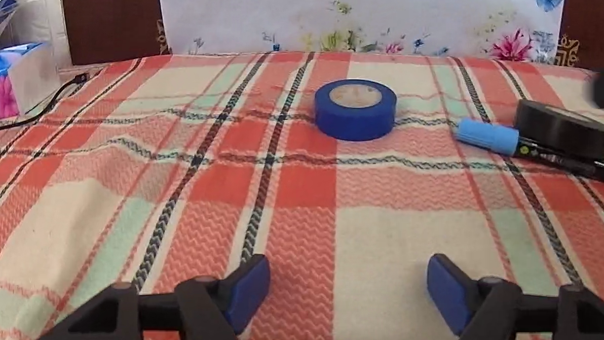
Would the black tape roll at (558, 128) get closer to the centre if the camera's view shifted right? yes
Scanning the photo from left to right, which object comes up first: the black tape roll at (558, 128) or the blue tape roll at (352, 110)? the blue tape roll
